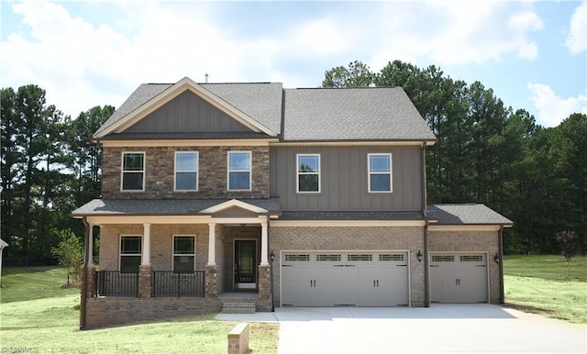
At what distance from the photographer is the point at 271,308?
58.5 feet

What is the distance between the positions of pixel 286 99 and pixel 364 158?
566 cm

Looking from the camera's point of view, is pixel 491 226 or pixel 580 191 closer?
pixel 491 226

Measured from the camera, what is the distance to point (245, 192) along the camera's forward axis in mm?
19859

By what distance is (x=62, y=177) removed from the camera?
45.7 m

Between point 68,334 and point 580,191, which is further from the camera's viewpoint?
point 580,191

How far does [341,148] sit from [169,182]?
6696mm

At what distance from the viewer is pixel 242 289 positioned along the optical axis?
812 inches

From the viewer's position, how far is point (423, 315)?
679 inches

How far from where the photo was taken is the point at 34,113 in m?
44.8

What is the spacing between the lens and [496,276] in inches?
803

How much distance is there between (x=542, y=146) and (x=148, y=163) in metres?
42.7

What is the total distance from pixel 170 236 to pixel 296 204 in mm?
4863

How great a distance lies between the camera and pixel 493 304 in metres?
20.2

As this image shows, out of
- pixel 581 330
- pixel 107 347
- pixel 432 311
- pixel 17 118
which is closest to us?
pixel 107 347

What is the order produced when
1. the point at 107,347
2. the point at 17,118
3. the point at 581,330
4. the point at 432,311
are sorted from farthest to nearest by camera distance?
the point at 17,118
the point at 432,311
the point at 581,330
the point at 107,347

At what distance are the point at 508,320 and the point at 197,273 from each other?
413 inches

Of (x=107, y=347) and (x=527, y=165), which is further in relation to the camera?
(x=527, y=165)

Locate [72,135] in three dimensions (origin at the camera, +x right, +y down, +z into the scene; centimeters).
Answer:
(-1979, -374, 4750)

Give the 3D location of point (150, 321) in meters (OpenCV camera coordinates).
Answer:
(-4.53, 4.59, 16.81)

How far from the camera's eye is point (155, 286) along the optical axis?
1877 cm

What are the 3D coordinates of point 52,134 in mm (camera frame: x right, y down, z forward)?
(-20736, -3673, 45594)

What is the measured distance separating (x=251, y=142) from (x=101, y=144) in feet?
19.4
